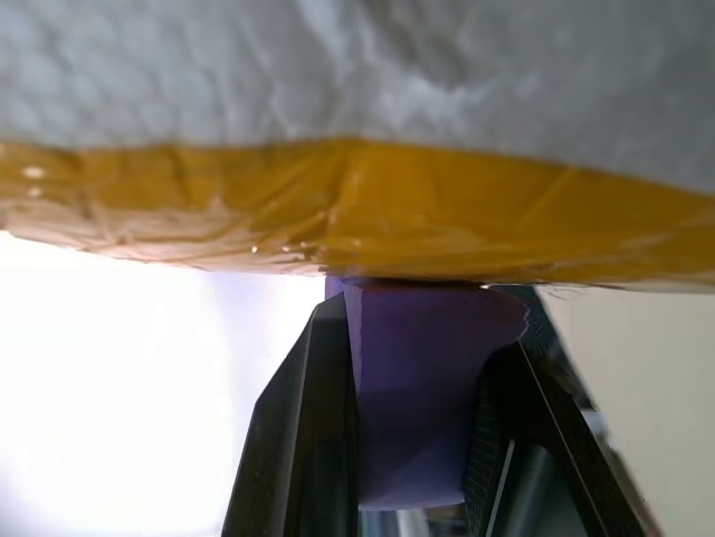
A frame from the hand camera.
please estimate depth for the spot at pixel (419, 472)
[A] 7 cm
[B] 15 cm
-> [A]
Based on this photo, what's the distance between the spot at pixel (419, 472) and the spot at pixel (467, 373), in cm? Roughly is fine.
-> 2 cm
Compute the depth of the spot at pixel (164, 82) in camera coordinates.
[A] 4 cm
[B] 7 cm
-> [A]
Work out how far the spot at pixel (489, 451) is from the camera's viewpoint.
[A] 18 cm
[B] 7 cm
[C] 11 cm
-> [B]
What is the direct line distance between the spot at pixel (492, 223) and the spot at pixel (164, 82)?
[A] 7 cm
[B] 2 cm
[C] 12 cm
[D] 4 cm
-> [D]
Tell me the distance between the spot at pixel (489, 451) and the spot at pixel (394, 358).
[A] 2 cm
[B] 3 cm
[C] 4 cm
-> [A]
